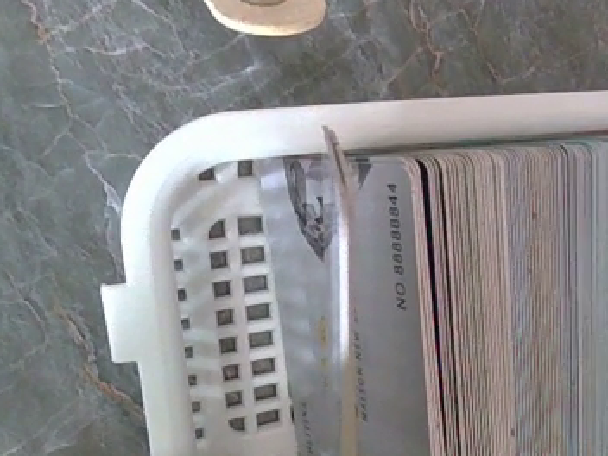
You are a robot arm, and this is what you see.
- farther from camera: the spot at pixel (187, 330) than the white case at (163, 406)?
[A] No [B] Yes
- B
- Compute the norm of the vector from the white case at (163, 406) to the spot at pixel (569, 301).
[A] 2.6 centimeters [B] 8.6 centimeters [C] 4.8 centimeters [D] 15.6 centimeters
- B
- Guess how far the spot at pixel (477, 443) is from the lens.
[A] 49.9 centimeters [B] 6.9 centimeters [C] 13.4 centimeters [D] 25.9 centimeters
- C
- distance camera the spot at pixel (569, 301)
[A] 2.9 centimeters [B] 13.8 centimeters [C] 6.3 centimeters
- B
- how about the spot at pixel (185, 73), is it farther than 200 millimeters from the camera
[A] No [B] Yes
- A
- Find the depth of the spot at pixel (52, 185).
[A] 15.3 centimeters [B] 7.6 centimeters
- A
